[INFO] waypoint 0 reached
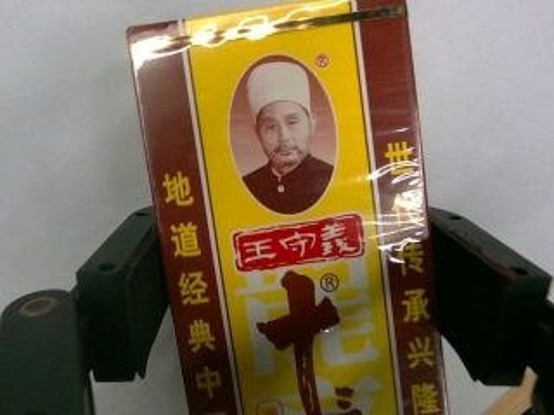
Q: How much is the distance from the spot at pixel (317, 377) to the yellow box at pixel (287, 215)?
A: 0.035 m.
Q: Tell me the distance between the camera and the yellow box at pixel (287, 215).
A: 0.075 m.
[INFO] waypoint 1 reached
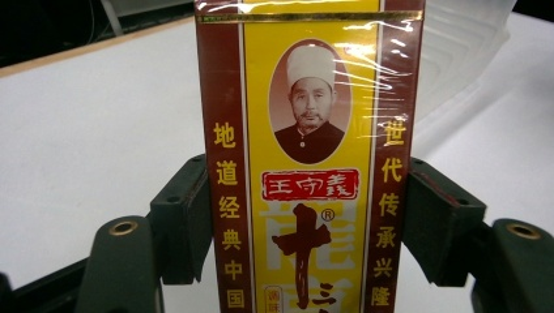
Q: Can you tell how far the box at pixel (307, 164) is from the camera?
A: 0.075 m.
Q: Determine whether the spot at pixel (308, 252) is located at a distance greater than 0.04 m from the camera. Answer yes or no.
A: Yes.
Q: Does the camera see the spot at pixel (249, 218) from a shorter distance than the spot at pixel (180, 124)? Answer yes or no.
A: Yes.
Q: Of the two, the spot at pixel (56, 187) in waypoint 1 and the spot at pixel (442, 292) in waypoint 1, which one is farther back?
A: The spot at pixel (56, 187) in waypoint 1.
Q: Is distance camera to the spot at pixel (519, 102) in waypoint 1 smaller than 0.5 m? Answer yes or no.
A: Yes.
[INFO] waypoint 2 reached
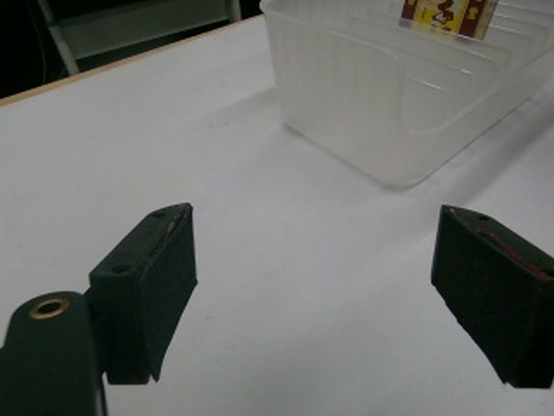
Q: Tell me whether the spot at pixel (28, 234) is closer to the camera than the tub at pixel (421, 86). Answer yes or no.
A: Yes.
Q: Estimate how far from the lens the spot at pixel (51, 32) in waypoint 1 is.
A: 1.264 m.
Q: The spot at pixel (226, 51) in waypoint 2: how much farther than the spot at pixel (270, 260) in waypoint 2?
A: 0.211 m.
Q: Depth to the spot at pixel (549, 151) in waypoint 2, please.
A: 0.270 m.
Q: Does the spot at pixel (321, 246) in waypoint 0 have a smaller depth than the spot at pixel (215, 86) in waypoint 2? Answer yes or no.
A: Yes.
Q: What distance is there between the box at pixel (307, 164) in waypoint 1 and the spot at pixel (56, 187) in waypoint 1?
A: 0.237 m.
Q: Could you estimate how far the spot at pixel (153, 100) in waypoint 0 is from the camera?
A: 0.070 m.
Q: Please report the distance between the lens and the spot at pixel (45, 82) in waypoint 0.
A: 0.100 m.
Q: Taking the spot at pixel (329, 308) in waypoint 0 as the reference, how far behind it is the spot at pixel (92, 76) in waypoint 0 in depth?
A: 0.023 m.
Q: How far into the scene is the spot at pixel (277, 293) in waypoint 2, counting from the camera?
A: 0.200 m.
